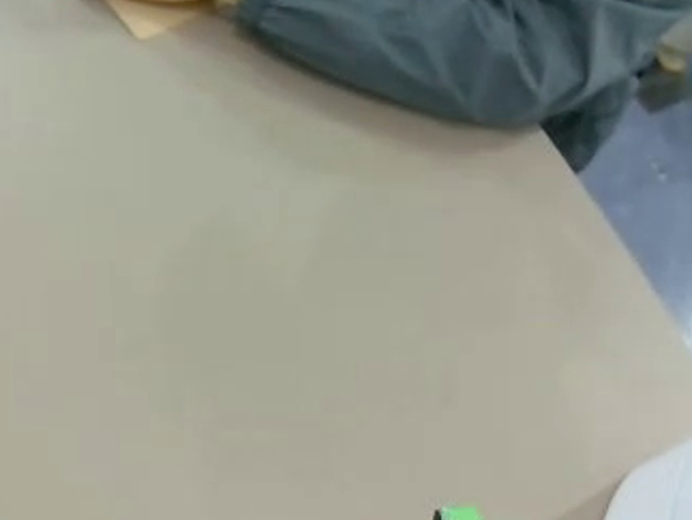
estimated 3D distance, the spot at pixel (465, 120) to the spot at pixel (99, 127) = 285 millimetres.
nearest to cam (the spot at pixel (465, 120)|the spot at pixel (596, 189)) = The spot at pixel (465, 120).
nearest to cam (the spot at pixel (9, 334)|the spot at pixel (296, 88)) = The spot at pixel (9, 334).
range to the spot at pixel (99, 127) = 557 millimetres.
depth at the spot at pixel (684, 110) = 2027 millimetres.
viewer distance to the spot at pixel (138, 459) = 452 millimetres.
